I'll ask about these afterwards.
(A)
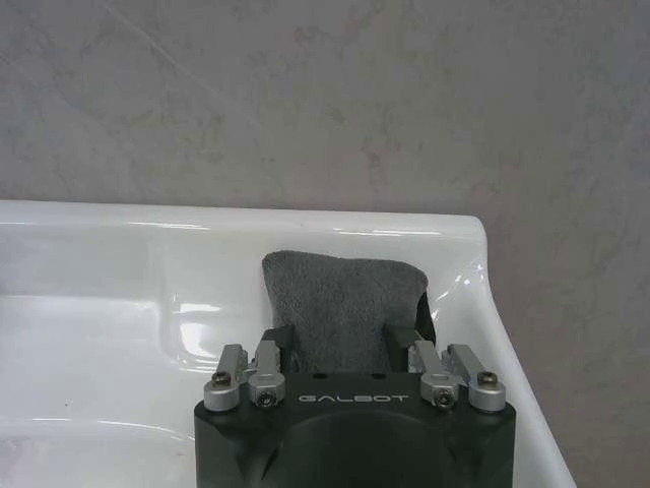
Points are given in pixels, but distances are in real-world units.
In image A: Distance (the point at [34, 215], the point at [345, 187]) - 0.210m
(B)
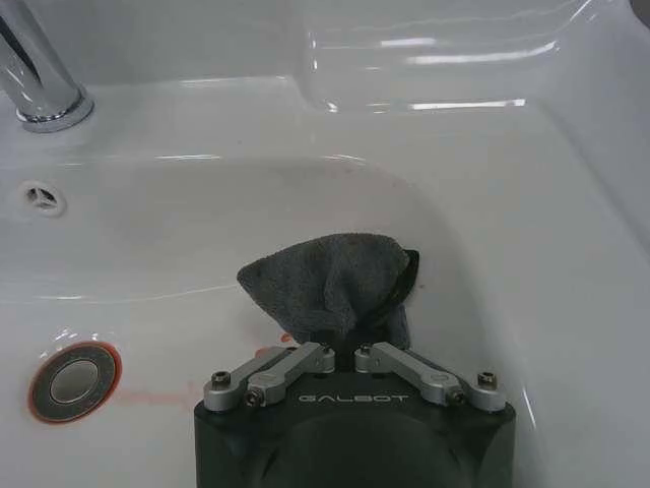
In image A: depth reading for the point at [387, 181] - 0.274m
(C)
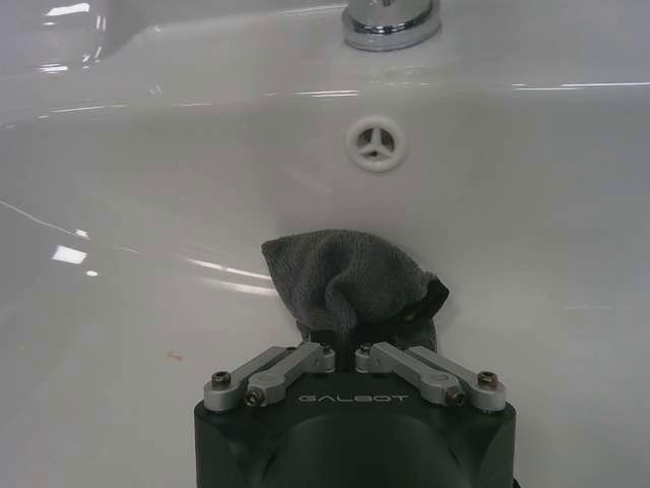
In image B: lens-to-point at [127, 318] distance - 0.320m
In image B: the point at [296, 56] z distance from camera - 0.302m
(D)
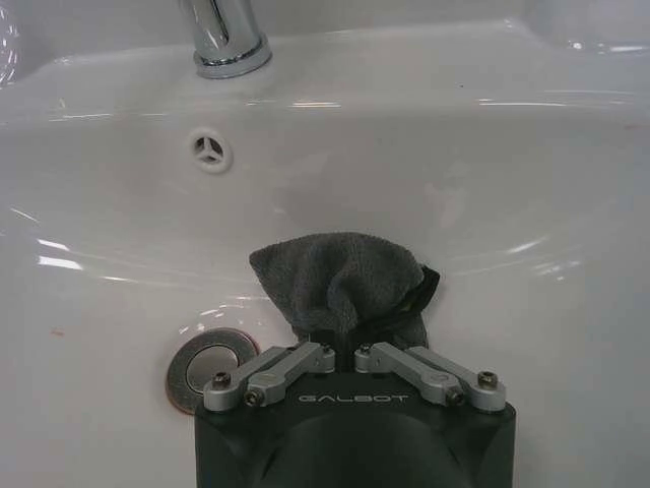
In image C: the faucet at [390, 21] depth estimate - 0.190m
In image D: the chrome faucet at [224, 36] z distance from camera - 0.236m
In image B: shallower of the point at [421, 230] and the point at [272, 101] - the point at [421, 230]
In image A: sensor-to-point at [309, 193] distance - 0.279m
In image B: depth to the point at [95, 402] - 0.288m
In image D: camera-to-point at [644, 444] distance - 0.182m
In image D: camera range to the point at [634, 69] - 0.192m
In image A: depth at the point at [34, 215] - 0.266m
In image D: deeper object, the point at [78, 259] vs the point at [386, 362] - the point at [78, 259]
